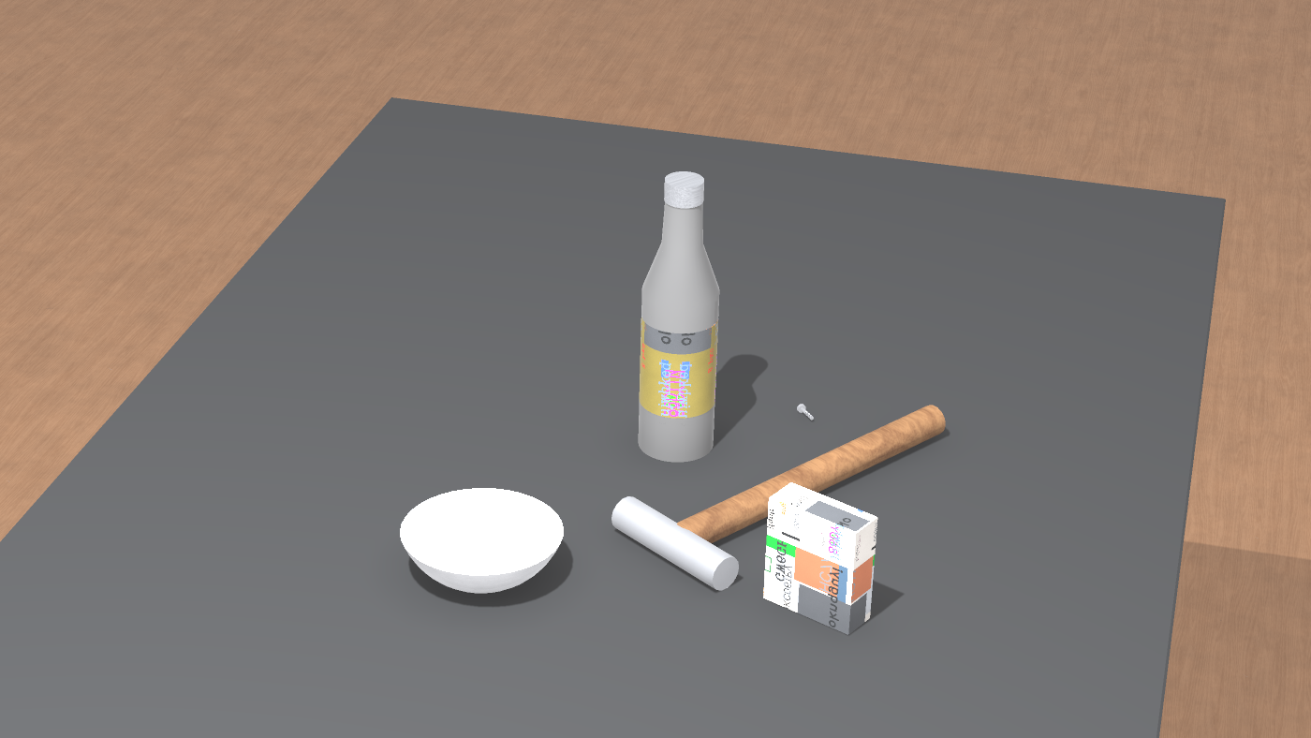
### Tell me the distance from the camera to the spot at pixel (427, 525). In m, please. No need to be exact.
About 1.9 m.

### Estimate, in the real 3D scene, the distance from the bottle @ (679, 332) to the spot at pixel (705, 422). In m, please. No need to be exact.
About 0.1 m.

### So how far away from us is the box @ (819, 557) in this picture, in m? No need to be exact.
About 1.8 m.

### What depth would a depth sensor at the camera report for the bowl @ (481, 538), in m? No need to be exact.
About 1.9 m.

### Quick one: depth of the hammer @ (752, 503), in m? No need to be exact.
About 1.9 m.

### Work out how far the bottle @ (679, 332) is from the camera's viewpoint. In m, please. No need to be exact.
About 2.0 m.

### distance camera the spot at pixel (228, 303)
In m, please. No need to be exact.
About 2.3 m.

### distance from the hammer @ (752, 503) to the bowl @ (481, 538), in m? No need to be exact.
About 0.2 m.

